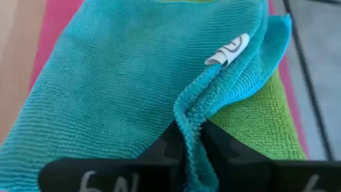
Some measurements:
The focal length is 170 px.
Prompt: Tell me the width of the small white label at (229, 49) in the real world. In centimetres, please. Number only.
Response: 1.0

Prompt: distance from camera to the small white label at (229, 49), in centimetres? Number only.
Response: 10.5

